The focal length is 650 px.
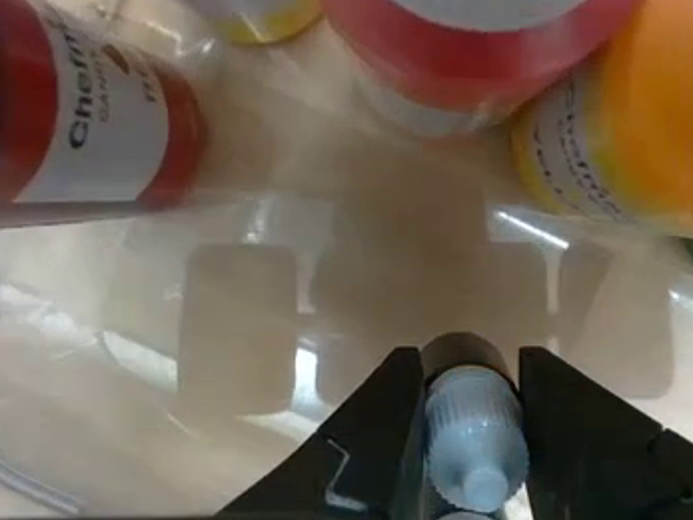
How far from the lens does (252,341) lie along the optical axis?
0.148m

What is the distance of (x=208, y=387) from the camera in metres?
0.149

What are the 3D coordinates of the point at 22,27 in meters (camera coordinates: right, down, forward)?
(-0.036, -0.026, 0.078)

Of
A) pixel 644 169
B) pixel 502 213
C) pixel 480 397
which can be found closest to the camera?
pixel 644 169

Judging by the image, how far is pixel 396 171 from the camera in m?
0.141

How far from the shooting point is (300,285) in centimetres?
14.5

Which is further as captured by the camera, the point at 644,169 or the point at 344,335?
the point at 344,335

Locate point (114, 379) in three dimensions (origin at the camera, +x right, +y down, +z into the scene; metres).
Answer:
(-0.051, 0.027, 0.151)

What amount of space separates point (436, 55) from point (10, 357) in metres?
0.131

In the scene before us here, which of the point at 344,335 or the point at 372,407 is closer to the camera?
the point at 372,407

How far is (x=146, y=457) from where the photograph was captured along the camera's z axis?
0.152 m

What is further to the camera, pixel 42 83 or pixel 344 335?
pixel 344 335

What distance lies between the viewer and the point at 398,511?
6.4 cm

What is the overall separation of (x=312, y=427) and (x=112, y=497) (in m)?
0.049

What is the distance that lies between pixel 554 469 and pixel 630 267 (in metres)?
0.067

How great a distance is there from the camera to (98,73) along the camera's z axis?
9.4 cm

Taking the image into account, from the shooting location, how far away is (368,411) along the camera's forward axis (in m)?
0.080

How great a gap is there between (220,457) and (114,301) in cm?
4.2

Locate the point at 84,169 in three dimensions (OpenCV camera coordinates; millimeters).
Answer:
(-36, -13, 94)

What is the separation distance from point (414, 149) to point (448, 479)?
75 mm

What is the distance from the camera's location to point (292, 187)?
0.144 metres

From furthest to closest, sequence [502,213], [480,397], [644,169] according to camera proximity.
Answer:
1. [502,213]
2. [480,397]
3. [644,169]

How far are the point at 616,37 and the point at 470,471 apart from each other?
5.8cm
